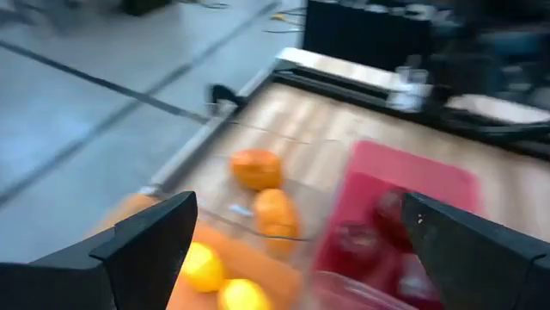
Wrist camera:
Pick whichever of the smooth orange toy fruit at pixel (256, 169) and the yellow lemon at pixel (203, 272) is closer to the fingertips.
Answer: The yellow lemon sits closer.
